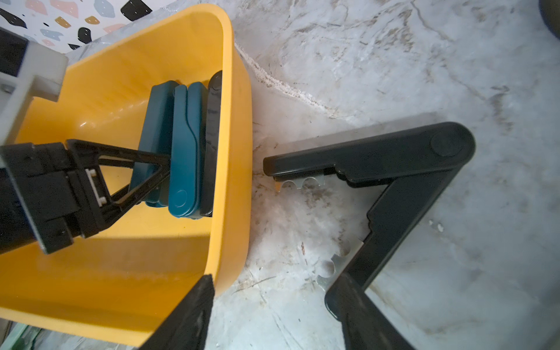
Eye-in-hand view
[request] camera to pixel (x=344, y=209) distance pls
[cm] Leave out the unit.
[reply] 16.1
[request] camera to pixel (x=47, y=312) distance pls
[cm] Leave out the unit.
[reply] 15.2
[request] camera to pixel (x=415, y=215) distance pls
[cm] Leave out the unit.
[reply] 12.5
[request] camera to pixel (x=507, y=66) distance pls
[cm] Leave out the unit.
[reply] 14.6
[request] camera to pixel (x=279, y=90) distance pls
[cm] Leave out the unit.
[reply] 21.2
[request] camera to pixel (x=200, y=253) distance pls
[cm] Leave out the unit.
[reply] 19.2
